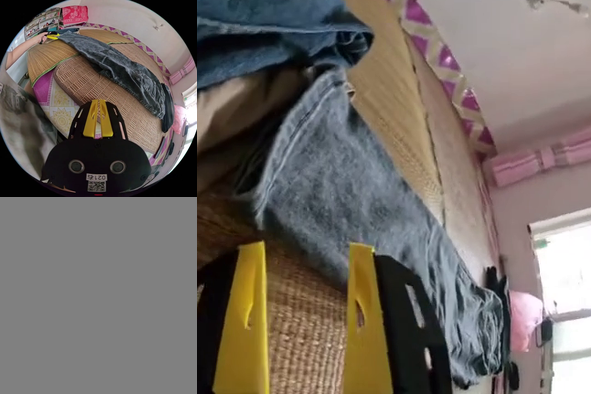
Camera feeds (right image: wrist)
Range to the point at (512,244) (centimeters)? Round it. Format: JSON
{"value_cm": 281}
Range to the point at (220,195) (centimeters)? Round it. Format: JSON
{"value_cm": 26}
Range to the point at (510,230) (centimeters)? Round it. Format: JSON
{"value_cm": 290}
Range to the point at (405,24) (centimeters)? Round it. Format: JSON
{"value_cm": 204}
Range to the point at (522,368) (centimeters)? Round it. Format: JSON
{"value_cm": 208}
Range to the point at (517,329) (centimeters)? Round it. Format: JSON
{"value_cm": 174}
